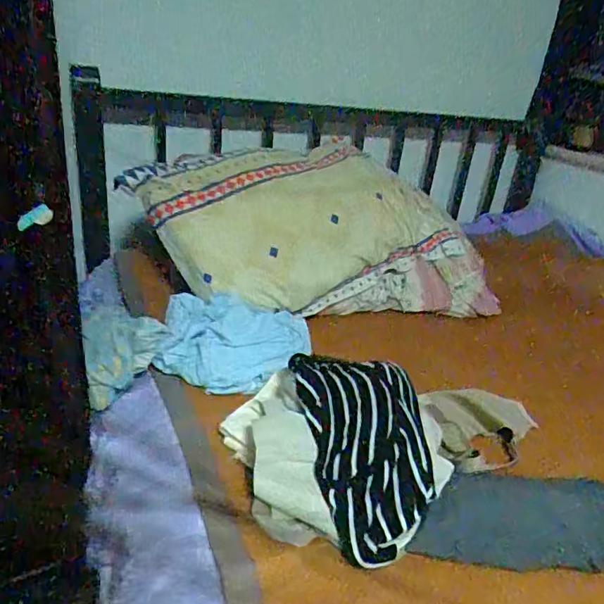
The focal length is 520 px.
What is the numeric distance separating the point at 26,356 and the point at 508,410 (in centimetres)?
75.1

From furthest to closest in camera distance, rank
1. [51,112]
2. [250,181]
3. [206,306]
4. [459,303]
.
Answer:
[459,303], [250,181], [206,306], [51,112]

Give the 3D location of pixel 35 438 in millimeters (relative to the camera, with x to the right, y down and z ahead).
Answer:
(-403, 207, 780)

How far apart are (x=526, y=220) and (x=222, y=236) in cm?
105.7

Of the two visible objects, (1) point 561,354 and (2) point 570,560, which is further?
(1) point 561,354

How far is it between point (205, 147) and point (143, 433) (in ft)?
2.712

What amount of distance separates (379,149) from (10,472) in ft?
3.647

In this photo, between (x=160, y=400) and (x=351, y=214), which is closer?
(x=160, y=400)

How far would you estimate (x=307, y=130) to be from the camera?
1.258m

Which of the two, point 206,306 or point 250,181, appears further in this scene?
point 250,181

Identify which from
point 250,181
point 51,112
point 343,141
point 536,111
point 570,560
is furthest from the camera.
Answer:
point 536,111

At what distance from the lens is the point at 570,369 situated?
1.213 meters

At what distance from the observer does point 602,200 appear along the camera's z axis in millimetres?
1440

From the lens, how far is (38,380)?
0.775 meters

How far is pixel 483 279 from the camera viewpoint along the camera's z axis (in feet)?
4.027

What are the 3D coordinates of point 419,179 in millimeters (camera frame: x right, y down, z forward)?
(377, -392, 1647)

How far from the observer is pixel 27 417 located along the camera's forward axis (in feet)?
2.530

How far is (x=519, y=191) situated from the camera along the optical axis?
67.06 inches

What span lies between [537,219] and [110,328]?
1291mm

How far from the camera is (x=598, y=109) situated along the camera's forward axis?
1.390 m

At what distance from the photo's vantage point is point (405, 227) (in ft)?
3.720

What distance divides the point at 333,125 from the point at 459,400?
2.382ft

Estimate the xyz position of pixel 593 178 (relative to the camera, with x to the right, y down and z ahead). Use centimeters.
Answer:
(82.4, -34.9, 145.7)
